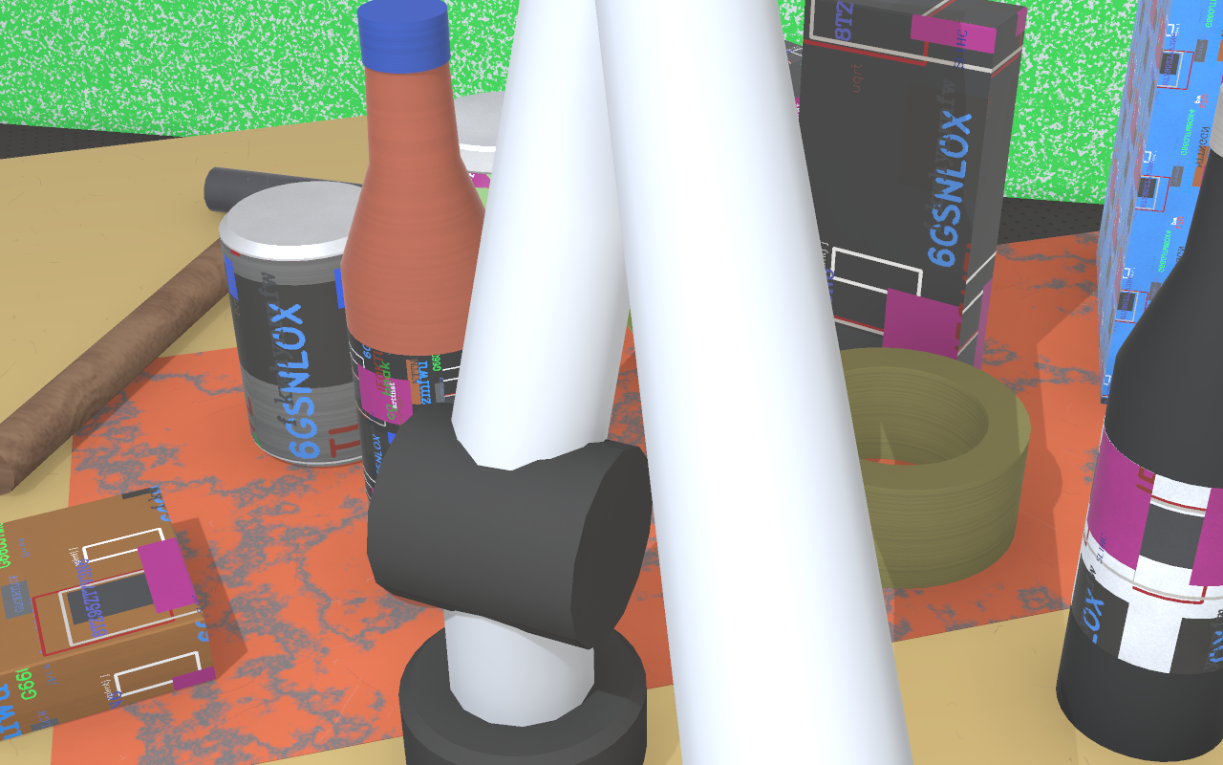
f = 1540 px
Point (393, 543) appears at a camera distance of 470 mm.
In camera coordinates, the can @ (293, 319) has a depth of 649 mm.
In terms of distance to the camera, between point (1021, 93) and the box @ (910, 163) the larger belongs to point (1021, 93).
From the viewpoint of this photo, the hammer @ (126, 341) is 745 mm away.
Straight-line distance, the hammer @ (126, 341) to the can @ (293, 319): 140 mm.
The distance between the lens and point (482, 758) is 490 mm.
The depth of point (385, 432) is 569 mm.
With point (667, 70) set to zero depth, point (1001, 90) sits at 262 mm.
